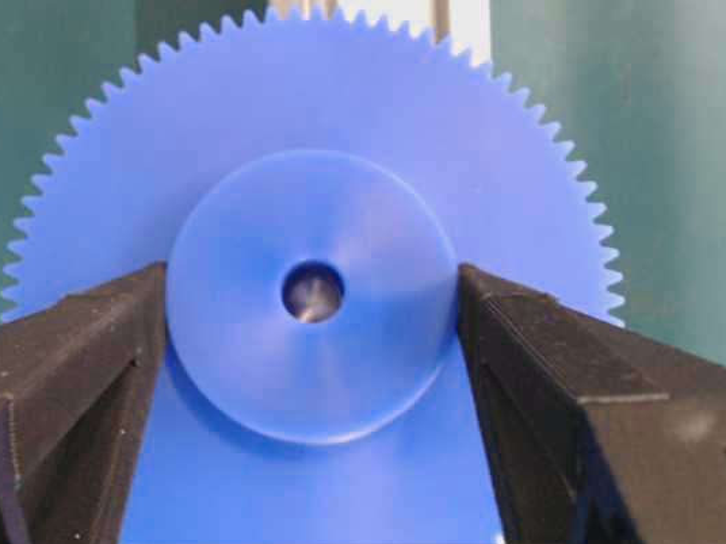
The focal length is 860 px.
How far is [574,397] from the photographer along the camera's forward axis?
101mm

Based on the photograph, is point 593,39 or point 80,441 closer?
point 80,441

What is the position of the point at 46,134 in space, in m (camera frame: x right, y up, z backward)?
(-0.079, 0.034, -0.212)

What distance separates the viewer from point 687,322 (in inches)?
8.95

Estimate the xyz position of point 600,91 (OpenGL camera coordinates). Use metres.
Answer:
(0.065, 0.050, -0.238)

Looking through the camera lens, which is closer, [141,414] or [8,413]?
[8,413]

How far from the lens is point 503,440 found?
0.138 m

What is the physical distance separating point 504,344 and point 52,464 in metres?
0.071

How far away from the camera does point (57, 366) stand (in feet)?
0.368

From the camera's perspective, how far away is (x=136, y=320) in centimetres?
14.2

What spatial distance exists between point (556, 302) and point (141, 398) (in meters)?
0.071

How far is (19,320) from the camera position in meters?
0.127

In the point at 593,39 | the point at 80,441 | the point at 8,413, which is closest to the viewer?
the point at 8,413

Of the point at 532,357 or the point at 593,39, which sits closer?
the point at 532,357

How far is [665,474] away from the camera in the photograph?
89mm

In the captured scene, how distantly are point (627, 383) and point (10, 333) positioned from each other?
82 mm

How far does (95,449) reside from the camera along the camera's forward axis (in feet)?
0.436

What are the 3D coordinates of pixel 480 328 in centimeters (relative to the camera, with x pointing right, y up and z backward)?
(1.9, -0.9, -14.3)

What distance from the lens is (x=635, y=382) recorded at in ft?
0.339

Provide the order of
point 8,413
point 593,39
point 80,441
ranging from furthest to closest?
point 593,39 → point 80,441 → point 8,413

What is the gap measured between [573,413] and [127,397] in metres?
0.078

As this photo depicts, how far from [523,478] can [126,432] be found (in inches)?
2.50
